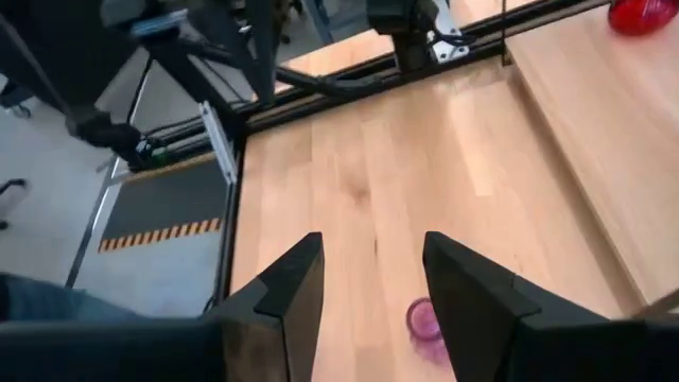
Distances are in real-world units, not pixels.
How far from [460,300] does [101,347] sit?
7.0 centimetres

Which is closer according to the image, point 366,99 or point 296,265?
point 296,265

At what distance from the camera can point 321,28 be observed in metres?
1.961

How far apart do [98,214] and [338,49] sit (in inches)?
82.86

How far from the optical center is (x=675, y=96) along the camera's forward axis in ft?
1.258

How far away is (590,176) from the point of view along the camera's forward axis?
37.6 cm

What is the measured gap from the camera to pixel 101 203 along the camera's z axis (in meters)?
2.171

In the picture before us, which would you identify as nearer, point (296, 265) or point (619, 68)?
point (296, 265)

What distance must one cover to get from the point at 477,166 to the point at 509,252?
12.9cm

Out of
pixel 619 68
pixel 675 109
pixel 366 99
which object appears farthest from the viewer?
pixel 366 99

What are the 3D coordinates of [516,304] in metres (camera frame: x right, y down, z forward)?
(0.032, 0.021, 0.061)

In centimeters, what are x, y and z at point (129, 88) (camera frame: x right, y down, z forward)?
(-172.8, -83.3, 284.1)

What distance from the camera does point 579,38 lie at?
0.468 metres

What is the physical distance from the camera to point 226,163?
63.0 centimetres

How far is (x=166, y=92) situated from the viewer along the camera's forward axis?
2604 millimetres

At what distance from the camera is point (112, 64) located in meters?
2.919

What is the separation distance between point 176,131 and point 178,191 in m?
1.319

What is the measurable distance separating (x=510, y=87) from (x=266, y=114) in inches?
17.23

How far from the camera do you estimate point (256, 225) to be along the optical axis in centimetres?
56.9

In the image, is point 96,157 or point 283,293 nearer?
point 283,293

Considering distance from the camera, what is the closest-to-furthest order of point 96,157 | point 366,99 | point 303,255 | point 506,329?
point 506,329 → point 303,255 → point 366,99 → point 96,157

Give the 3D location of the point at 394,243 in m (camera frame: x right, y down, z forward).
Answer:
(0.077, 0.074, 0.465)

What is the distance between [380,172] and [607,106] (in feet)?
0.966
